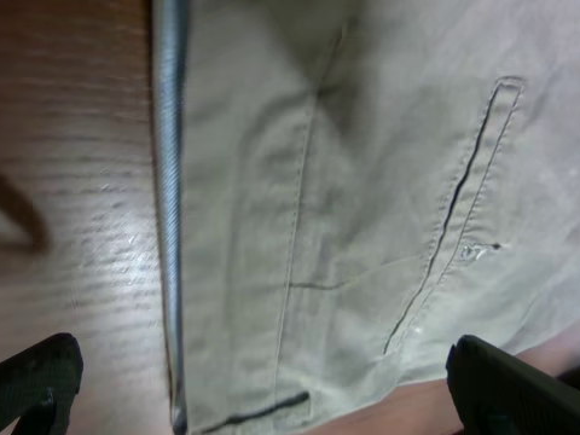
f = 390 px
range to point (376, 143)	5.1 inches
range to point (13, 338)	4.3 inches
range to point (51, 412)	3.1 inches
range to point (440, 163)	5.8 inches
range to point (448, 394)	13.0 inches
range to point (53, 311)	4.4 inches
